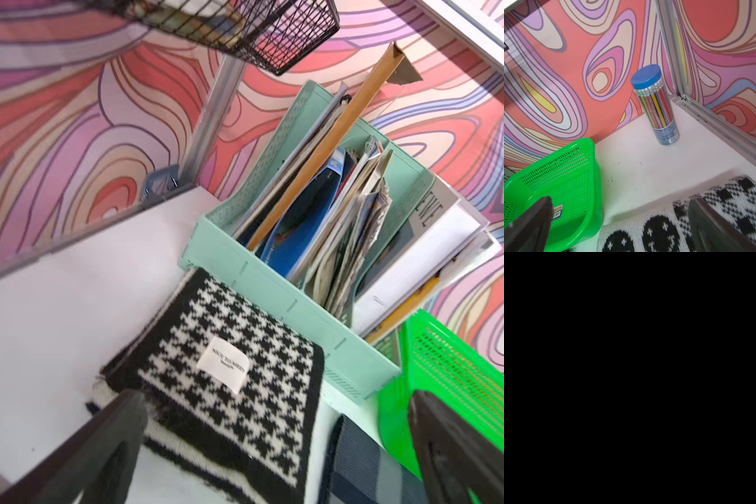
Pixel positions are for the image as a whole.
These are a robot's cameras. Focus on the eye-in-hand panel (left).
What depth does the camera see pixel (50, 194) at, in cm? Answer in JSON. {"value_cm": 35.8}
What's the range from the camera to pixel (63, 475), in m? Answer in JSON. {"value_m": 0.069}
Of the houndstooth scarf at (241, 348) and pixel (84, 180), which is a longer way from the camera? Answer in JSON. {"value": "pixel (84, 180)"}
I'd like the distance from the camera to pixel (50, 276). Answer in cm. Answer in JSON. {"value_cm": 32.2}
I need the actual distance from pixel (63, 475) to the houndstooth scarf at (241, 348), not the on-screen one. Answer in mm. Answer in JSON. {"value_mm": 253}
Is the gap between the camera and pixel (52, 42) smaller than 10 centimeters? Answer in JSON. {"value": false}
